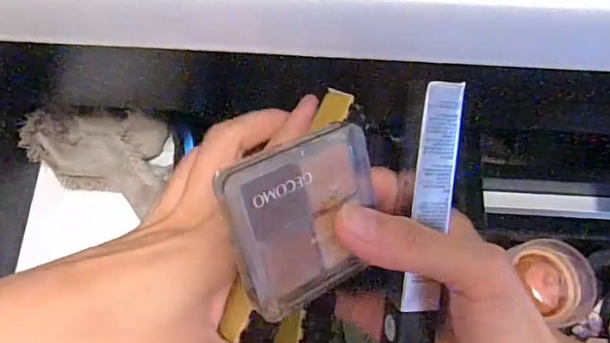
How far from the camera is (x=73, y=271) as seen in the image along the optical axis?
173 millimetres

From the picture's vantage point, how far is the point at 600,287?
363mm

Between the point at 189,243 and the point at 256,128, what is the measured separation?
6.3cm

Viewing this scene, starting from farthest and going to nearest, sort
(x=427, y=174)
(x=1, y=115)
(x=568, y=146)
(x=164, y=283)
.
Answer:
1. (x=568, y=146)
2. (x=1, y=115)
3. (x=427, y=174)
4. (x=164, y=283)

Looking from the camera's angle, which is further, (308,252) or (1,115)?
(1,115)

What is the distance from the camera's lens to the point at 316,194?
188 millimetres

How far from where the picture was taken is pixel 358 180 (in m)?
0.20

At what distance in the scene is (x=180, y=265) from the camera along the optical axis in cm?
18.3

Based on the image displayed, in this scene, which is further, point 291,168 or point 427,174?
point 427,174

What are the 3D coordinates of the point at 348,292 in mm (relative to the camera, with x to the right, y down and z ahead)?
(21, 59, 242)

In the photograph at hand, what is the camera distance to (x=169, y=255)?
184 millimetres

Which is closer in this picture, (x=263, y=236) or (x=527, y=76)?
(x=263, y=236)

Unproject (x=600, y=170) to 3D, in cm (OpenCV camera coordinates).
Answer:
(28.0, -0.1, 46.7)

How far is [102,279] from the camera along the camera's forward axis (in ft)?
0.56

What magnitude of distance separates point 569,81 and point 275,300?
1.462ft

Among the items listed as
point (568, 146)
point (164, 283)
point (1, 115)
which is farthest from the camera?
point (568, 146)

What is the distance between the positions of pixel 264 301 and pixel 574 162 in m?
0.42

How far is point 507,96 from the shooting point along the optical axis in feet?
1.82

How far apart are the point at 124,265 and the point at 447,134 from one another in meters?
0.14

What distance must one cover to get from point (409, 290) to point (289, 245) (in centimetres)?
5.8

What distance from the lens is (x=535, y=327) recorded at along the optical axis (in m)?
0.19

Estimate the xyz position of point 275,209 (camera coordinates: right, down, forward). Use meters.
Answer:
(-0.011, 0.014, 0.180)
